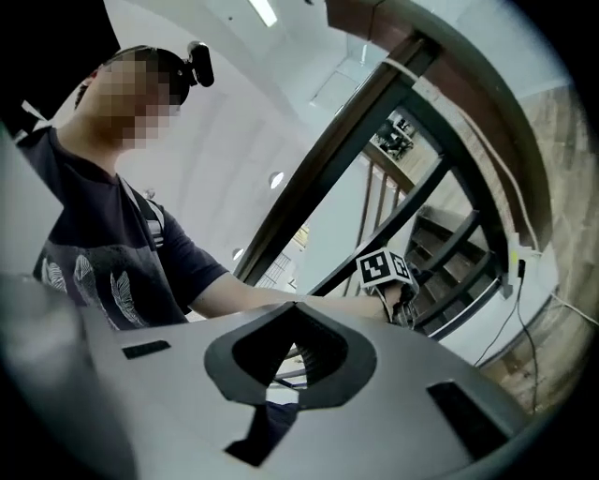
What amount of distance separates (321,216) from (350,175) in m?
0.622

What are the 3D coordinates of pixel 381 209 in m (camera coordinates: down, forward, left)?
(-0.336, 1.563, -0.997)

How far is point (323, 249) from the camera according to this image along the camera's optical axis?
1992 millimetres

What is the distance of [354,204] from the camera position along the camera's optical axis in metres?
1.650

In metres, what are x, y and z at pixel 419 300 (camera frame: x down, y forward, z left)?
(0.657, 1.134, -1.250)

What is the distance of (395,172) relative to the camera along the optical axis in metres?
1.311

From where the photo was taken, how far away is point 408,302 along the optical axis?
23.4 centimetres

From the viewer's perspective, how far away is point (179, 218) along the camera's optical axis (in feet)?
10.135

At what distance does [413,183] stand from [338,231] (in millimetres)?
1079

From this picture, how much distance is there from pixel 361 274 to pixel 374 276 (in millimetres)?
27

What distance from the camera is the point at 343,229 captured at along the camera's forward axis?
5.878ft

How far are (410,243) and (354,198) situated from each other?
2.980ft

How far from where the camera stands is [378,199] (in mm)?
1536

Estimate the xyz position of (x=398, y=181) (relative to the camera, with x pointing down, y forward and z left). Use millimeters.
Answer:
(-624, 1337, -1107)

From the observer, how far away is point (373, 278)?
0.237 m

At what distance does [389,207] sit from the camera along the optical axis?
60.26 inches
